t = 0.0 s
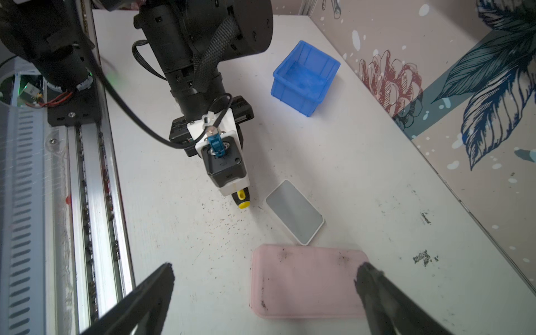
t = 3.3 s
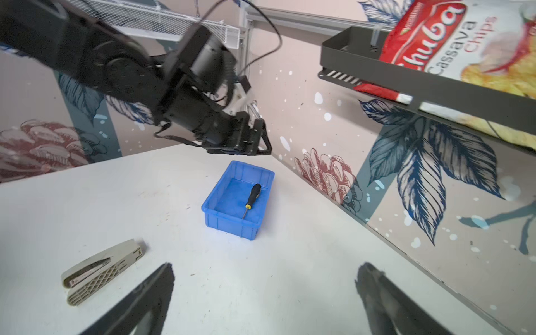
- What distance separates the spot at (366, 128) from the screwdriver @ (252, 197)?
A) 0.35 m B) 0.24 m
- A
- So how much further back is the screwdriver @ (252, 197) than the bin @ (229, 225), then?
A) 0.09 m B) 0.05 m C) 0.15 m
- A
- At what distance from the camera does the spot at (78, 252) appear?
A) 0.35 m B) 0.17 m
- A
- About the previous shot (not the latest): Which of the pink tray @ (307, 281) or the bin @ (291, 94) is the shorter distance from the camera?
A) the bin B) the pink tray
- B
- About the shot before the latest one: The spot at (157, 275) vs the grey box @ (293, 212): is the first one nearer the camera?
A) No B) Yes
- B
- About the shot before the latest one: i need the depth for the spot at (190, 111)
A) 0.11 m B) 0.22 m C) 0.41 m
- B
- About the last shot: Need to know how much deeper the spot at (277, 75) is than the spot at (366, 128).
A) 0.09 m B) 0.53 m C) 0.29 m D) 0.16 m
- D
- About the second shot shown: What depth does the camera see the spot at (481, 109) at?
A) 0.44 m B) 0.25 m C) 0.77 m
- B
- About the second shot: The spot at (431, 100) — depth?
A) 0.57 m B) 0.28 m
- B
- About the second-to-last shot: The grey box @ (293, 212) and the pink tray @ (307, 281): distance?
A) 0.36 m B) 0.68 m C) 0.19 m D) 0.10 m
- D
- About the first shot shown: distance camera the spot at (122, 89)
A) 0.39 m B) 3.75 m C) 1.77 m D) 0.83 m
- A
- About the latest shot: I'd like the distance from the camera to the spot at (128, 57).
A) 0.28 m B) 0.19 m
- B
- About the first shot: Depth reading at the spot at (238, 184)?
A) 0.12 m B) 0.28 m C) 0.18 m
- C
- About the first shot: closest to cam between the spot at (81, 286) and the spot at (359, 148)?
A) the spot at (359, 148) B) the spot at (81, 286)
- B
